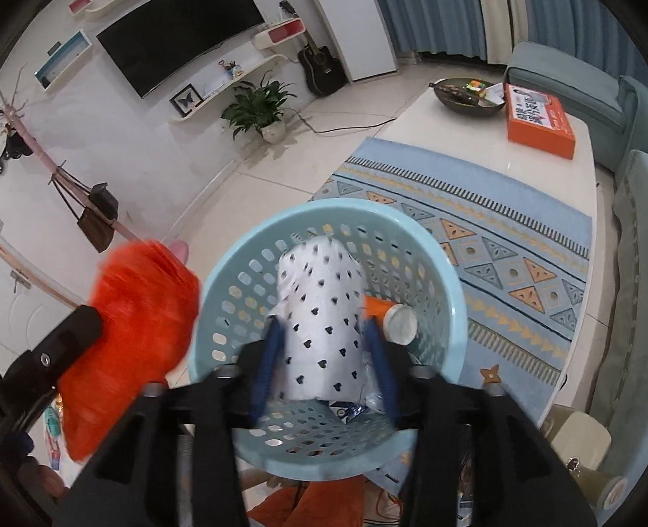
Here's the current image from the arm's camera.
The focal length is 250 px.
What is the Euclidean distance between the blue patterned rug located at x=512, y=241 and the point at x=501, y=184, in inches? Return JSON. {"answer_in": 6.4}
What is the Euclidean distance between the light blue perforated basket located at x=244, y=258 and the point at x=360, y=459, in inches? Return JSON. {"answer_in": 9.4}
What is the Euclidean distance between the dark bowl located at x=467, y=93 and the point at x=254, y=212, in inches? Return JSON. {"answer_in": 46.4}
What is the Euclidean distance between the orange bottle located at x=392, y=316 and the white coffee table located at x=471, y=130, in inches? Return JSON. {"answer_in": 25.3}
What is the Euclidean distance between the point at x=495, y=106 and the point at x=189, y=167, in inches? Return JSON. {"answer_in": 67.5}
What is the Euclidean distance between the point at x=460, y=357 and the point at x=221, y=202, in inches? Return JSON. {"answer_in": 65.6}
